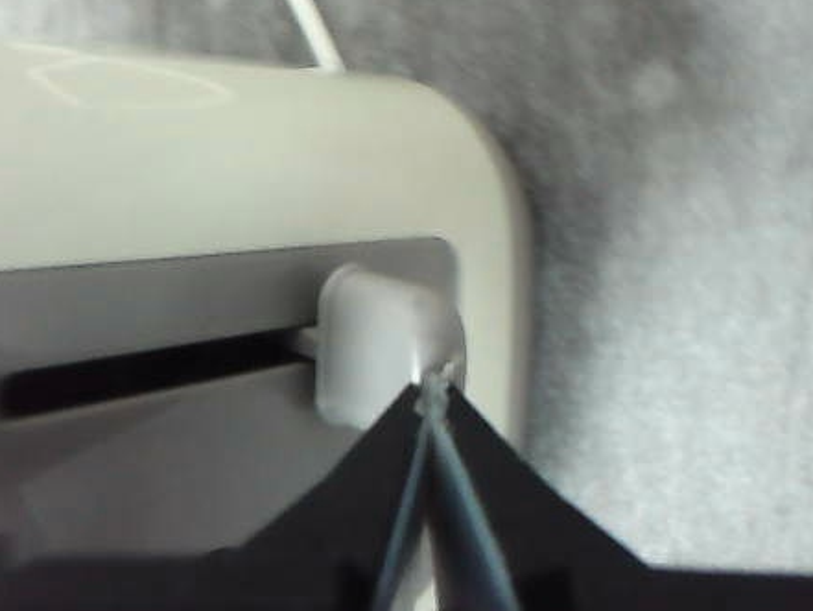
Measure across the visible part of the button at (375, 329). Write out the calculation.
Physical size ~ 2.7 cm
Endpoints: (315, 375), (430, 289)
Size in the image = sqrt((430 - 315)**2 + (375 - 289)**2) = 144 px
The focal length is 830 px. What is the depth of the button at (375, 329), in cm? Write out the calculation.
Distance = focal length * physical size / size in the image = 830 * 2.7 / 144 = 15.6 cm
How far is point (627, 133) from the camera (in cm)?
19.9
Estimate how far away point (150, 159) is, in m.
0.136
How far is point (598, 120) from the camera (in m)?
0.204
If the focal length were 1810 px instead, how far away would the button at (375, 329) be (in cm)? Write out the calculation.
Distance = focal length * physical size / size in the image = 1810 * 2.7 / 144 = 33.9 cm
